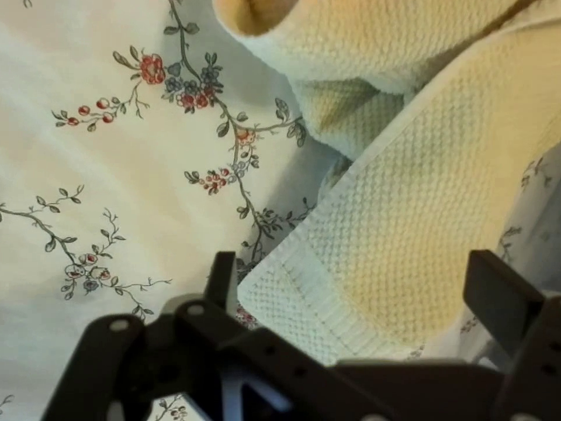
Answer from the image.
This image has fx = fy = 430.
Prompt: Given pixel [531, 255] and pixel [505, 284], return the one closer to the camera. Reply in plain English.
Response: Pixel [505, 284], by the look of it.

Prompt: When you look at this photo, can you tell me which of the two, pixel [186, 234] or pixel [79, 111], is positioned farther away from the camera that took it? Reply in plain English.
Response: Pixel [186, 234] sits farther back.

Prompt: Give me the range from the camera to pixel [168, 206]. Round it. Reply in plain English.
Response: I'd estimate 0.25m.

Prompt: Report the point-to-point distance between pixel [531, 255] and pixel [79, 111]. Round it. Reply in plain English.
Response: Approximately 0.40m.

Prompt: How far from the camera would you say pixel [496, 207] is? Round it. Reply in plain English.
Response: 0.24m from the camera.

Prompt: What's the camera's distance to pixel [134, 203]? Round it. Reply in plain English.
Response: Around 0.24m.

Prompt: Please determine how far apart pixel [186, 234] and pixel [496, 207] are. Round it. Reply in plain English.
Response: Close to 0.18m.

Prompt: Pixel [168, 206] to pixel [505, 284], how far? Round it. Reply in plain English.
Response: It comes to 0.18m.

